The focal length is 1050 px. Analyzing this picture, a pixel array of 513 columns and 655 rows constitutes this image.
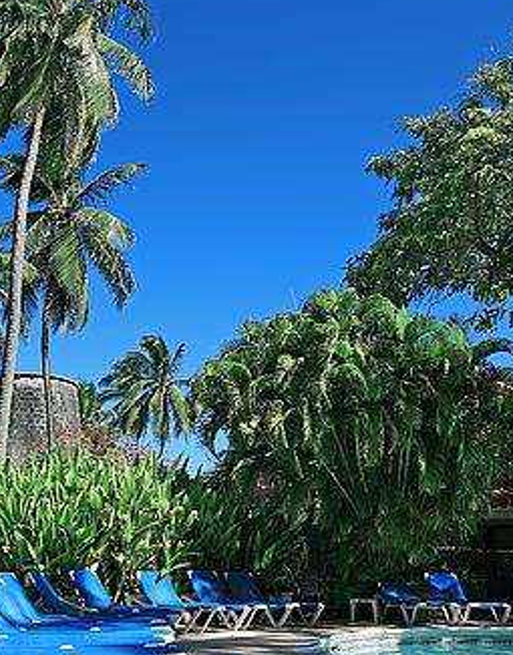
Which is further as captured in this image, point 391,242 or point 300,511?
point 391,242

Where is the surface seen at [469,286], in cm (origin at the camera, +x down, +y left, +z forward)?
(-86, -450, 2229)

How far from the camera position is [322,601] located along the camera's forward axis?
18.2 meters

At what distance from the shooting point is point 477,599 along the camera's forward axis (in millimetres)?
21683

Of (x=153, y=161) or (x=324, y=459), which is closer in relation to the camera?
(x=324, y=459)

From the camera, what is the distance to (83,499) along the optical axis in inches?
576

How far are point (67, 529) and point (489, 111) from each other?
42.9 feet

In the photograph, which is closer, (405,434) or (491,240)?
(405,434)

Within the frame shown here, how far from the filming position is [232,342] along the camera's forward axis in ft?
70.4

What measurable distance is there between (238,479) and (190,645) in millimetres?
5271

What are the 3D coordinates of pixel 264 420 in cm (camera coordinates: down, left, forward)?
(155, -13, 1729)

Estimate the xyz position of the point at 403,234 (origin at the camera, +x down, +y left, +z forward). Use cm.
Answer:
(-193, -304, 2190)

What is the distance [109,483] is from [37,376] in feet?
53.8

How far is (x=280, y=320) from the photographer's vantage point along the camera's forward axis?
18312 mm

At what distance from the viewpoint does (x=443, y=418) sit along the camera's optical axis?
17224mm

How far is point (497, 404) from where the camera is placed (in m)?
17.6

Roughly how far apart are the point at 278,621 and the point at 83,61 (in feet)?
44.5

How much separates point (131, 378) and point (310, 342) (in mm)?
38432

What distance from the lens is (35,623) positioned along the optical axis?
895cm

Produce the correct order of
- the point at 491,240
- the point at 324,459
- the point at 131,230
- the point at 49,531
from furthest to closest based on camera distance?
the point at 131,230 > the point at 491,240 > the point at 324,459 > the point at 49,531

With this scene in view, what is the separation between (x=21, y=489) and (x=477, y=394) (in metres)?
7.81

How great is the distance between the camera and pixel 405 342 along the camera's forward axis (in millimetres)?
17957

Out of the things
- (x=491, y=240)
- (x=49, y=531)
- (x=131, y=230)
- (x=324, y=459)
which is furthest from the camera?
(x=131, y=230)
